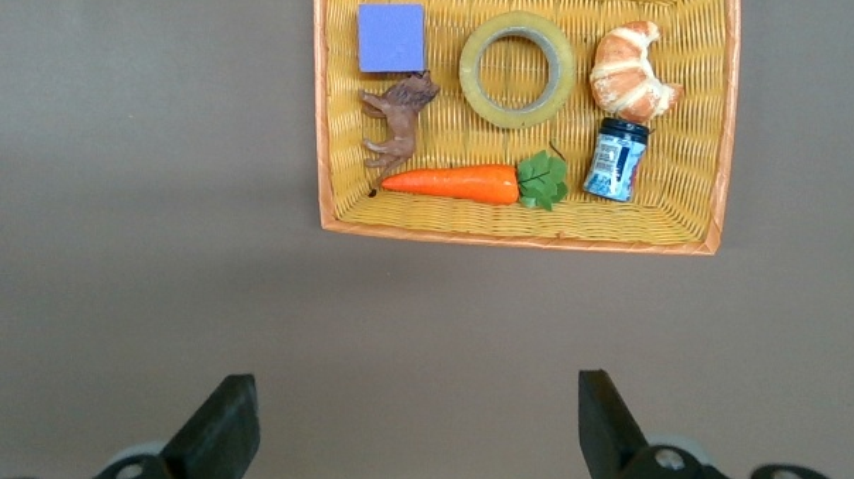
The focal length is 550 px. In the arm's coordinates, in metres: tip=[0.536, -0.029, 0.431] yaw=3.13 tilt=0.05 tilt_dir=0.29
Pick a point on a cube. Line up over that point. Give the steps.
Cube: pixel (390, 27)
Going straight down, the gripper lands at: (459, 188)
Offset right in the picture ≈ -0.059 m
Offset up in the picture ≈ 0.155 m
Picture right, in the arm's axes = (cos(yaw), sin(yaw)) = (cos(3.13), sin(3.13)) = (-1.000, 0.012)
Picture up, in the arm's axes = (-sin(yaw), cos(yaw)) = (-0.012, -1.000)
Move = offset right × picture right + offset up × picture up = -0.059 × (-1.000, 0.012) + 0.155 × (-0.012, -1.000) = (0.057, -0.156) m
Goal = tip + move = (0.536, -0.029) + (0.057, -0.156) = (0.593, -0.185) m
Distance to move = √(0.057² + (-0.156)²) = 0.166 m
Lined up to begin with (within 0.02 m)? 0.166 ≥ 0.02, so no
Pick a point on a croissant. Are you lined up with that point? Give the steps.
Croissant: pixel (627, 88)
Going straight down, the gripper lands at: (459, 188)
Offset right in the picture ≈ 0.163 m
Offset up in the picture ≈ 0.099 m
Picture right, in the arm's axes = (cos(yaw), sin(yaw)) = (cos(3.13), sin(3.13)) = (-1.000, 0.012)
Picture up, in the arm's axes = (-sin(yaw), cos(yaw)) = (-0.012, -1.000)
Move = offset right × picture right + offset up × picture up = 0.163 × (-1.000, 0.012) + 0.099 × (-0.012, -1.000) = (-0.164, -0.097) m
Goal = tip + move = (0.536, -0.029) + (-0.164, -0.097) = (0.372, -0.126) m
Distance to move = √((-0.164)² + (-0.097)²) = 0.191 m
Lined up (within 0.02 m)? 0.191 ≥ 0.02, so no
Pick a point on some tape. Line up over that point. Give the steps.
Tape: pixel (523, 24)
Going straight down, the gripper lands at: (459, 188)
Offset right in the picture ≈ 0.063 m
Offset up in the picture ≈ 0.159 m
Picture right, in the arm's axes = (cos(yaw), sin(yaw)) = (cos(3.13), sin(3.13)) = (-1.000, 0.012)
Picture up, in the arm's axes = (-sin(yaw), cos(yaw)) = (-0.012, -1.000)
Move = offset right × picture right + offset up × picture up = 0.063 × (-1.000, 0.012) + 0.159 × (-0.012, -1.000) = (-0.065, -0.158) m
Goal = tip + move = (0.536, -0.029) + (-0.065, -0.158) = (0.471, -0.187) m
Distance to move = √((-0.065)² + (-0.158)²) = 0.171 m
Lined up to begin with (within 0.02 m)? 0.171 ≥ 0.02, so no
